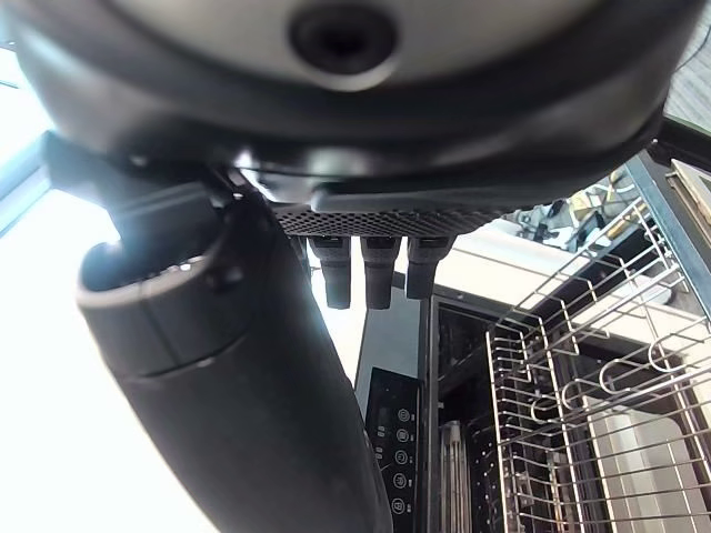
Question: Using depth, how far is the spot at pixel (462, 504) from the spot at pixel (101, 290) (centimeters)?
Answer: About 49.7 cm

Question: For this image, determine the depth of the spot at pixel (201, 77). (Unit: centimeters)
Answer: About 4.2 cm

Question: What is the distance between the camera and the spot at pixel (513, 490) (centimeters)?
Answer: About 44.3 cm

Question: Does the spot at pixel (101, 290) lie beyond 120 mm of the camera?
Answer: No

